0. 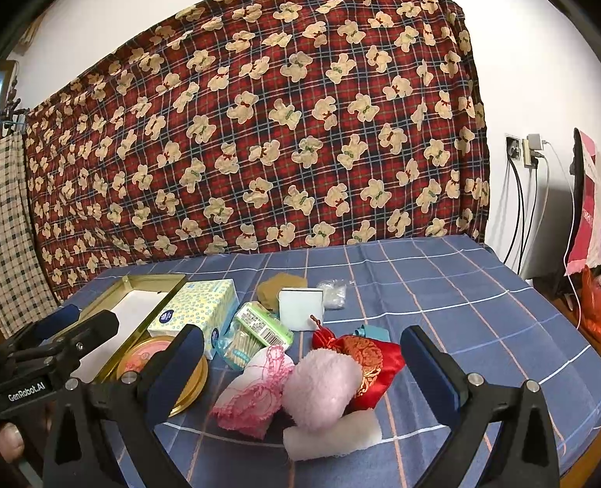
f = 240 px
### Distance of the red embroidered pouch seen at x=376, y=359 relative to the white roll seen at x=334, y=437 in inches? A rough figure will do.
Somewhere around 3 inches.

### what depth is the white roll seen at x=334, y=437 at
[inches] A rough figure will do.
About 6 inches.

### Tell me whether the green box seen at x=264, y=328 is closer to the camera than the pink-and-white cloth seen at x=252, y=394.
no

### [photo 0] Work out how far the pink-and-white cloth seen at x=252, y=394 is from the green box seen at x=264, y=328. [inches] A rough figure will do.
Close to 3 inches.

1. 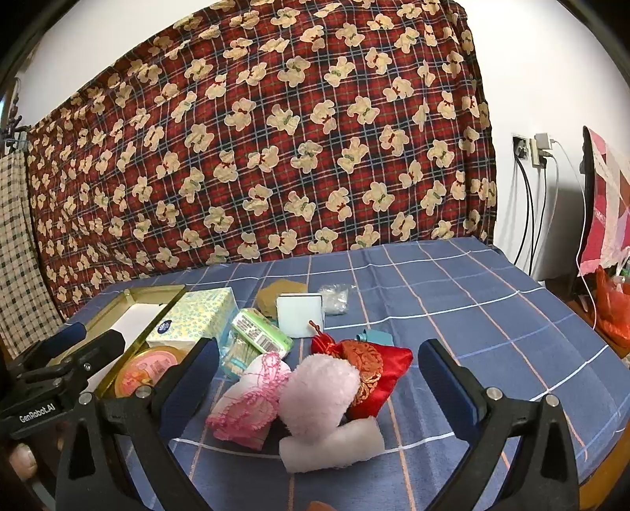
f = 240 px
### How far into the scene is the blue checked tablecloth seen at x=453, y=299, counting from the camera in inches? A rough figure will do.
Somewhere near 13 inches.

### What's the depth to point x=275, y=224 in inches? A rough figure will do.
It's 22 inches away.

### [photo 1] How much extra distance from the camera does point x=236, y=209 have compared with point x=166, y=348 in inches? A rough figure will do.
Point x=236, y=209 is farther by 12 inches.

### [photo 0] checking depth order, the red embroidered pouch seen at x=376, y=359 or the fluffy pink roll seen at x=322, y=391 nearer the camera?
It's the fluffy pink roll.

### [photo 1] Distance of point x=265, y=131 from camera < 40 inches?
yes

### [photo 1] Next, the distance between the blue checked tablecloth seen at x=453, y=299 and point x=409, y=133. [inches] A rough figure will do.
~15 inches

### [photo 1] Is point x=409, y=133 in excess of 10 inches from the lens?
yes

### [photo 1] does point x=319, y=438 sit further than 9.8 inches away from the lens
no

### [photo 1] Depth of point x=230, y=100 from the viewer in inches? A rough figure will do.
Maybe 16 inches.

